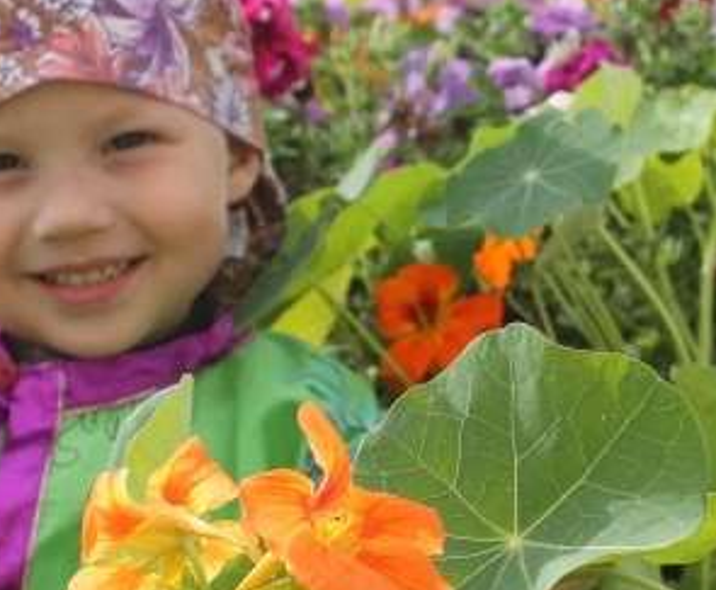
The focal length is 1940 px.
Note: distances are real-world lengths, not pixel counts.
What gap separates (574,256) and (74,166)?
549mm

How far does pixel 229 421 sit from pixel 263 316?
0.14m

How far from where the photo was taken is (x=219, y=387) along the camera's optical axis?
1.46m

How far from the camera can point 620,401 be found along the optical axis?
27.8 inches

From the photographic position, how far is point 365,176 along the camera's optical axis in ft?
5.42

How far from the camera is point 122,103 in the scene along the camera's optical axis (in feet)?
4.47

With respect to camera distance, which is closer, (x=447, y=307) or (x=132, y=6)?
(x=132, y=6)

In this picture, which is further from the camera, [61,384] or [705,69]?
[705,69]

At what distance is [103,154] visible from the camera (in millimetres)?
1380

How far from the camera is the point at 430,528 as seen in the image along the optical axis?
58 centimetres

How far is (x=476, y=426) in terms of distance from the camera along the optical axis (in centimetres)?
71

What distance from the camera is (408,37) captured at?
297 centimetres

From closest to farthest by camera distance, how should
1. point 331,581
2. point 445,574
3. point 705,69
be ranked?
1. point 331,581
2. point 445,574
3. point 705,69

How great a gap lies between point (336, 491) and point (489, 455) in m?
0.14

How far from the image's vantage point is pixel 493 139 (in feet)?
5.16

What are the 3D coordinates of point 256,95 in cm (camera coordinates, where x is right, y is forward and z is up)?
(-8, 156, 16)

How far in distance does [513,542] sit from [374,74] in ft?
6.55

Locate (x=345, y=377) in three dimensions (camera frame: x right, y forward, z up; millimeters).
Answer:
(-9, 1493, -64)

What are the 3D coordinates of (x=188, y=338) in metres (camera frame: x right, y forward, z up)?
(-0.13, 1.46, -0.03)

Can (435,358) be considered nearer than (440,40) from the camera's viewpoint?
Yes

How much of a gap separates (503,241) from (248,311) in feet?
0.73

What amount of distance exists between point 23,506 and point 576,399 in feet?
2.46

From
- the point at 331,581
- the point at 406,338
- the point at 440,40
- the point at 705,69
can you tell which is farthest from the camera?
the point at 440,40
